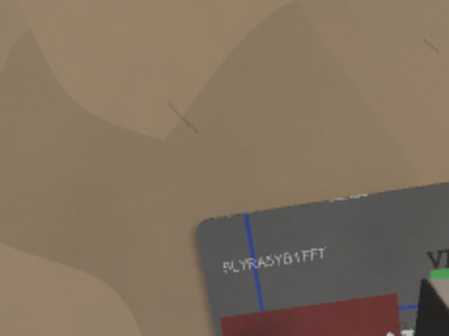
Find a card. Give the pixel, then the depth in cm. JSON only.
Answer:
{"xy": [362, 266], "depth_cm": 14.4}

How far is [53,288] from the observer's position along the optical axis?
0.15 meters

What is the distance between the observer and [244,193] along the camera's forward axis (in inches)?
5.59

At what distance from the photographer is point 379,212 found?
141 mm

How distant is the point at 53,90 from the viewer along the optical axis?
138 mm

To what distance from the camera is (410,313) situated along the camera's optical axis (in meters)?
0.15

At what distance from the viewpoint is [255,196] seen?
0.14 m

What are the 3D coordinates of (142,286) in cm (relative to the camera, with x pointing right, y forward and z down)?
(-1.8, 14.8, 2.7)

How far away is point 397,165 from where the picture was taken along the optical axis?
0.14 meters

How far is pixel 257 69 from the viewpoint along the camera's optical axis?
0.444 feet
